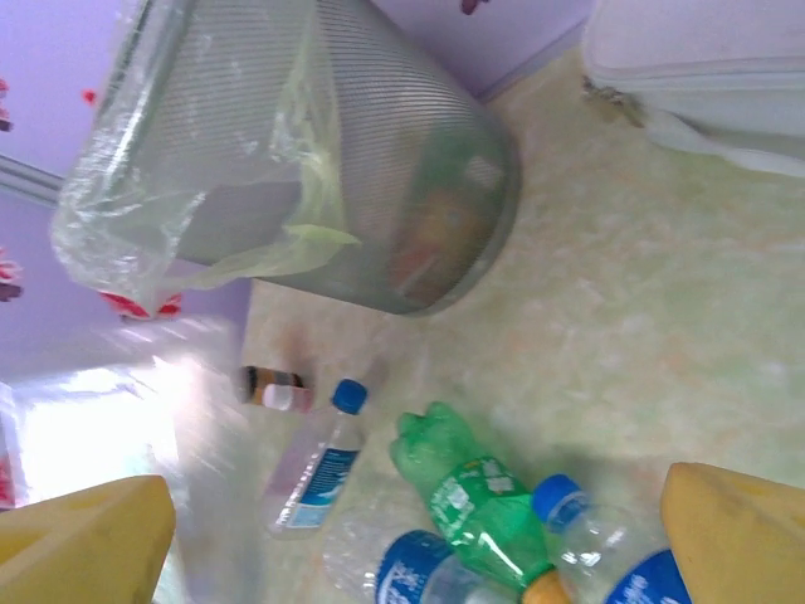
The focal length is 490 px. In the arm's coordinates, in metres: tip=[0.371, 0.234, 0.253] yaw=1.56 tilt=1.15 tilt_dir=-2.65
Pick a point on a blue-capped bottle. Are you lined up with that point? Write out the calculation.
Blue-capped bottle: at (613, 560)
Going straight down, the gripper lands at: (778, 526)
Offset right in the picture ≈ -0.060 m
Offset up in the picture ≈ -0.014 m
Picture right, in the arm's axes = (cos(yaw), sin(yaw)) = (cos(1.56), sin(1.56)) = (0.011, 1.000)
Picture up, in the arm's axes = (-sin(yaw), cos(yaw)) = (-1.000, 0.011)
Move = offset right × picture right + offset up × picture up = -0.060 × (0.011, 1.000) + (-0.014) × (-1.000, 0.011) = (0.013, -0.060) m
Goal = tip + move = (0.371, 0.234) + (0.013, -0.060) = (0.384, 0.174) m
Distance to move = √(0.013² + (-0.060)²) = 0.061 m
Lined up (within 0.02 m)? 0.061 ≥ 0.02, so no
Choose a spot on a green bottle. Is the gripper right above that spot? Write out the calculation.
Green bottle: at (479, 506)
Going straight down, the gripper lands at: (778, 526)
Offset right in the picture ≈ -0.133 m
Offset up in the picture ≈ 0.018 m
Picture right, in the arm's axes = (cos(yaw), sin(yaw)) = (cos(1.56), sin(1.56)) = (0.011, 1.000)
Picture up, in the arm's axes = (-sin(yaw), cos(yaw)) = (-1.000, 0.011)
Move = offset right × picture right + offset up × picture up = -0.133 × (0.011, 1.000) + 0.018 × (-1.000, 0.011) = (-0.019, -0.133) m
Goal = tip + move = (0.371, 0.234) + (-0.019, -0.133) = (0.352, 0.101) m
Distance to move = √((-0.019)² + (-0.133)²) = 0.134 m
Lined up (within 0.02 m)? 0.134 ≥ 0.02, so no
